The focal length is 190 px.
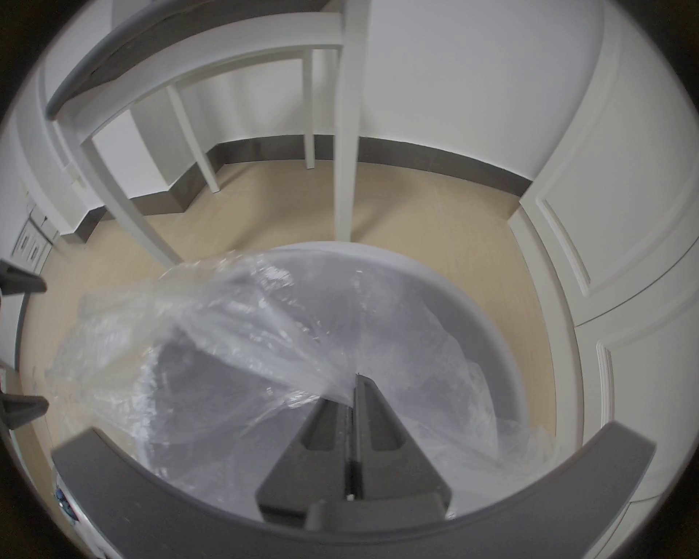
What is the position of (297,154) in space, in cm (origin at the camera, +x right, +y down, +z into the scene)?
(-18.3, -44.7, 57.6)

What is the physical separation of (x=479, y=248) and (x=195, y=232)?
0.777m

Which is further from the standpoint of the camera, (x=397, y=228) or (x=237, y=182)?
(x=237, y=182)

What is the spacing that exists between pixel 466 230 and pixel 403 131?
0.379 m

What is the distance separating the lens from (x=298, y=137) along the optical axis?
0.522m

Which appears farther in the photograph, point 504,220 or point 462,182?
point 462,182

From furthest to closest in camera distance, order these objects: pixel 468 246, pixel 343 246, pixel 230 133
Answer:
pixel 230 133 > pixel 468 246 > pixel 343 246

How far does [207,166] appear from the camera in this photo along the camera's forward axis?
0.426 metres

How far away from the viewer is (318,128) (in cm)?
50.2

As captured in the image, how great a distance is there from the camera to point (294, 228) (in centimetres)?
43.3

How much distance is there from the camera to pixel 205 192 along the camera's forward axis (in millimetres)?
510

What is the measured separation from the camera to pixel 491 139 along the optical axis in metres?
0.450

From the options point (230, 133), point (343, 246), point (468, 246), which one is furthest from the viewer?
point (230, 133)

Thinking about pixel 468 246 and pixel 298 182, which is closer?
pixel 468 246

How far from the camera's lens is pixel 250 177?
1.787ft

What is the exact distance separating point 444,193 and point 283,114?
23.08 inches

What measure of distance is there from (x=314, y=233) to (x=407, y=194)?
31.3 cm

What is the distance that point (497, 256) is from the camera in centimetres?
42.9

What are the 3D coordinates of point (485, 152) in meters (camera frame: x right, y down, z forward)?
(0.489, -0.459, 0.499)

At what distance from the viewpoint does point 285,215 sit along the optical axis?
454 millimetres

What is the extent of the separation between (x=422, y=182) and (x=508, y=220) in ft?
1.064

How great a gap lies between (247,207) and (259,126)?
12.44 inches

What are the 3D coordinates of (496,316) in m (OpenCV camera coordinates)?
(0.323, 0.079, 0.346)
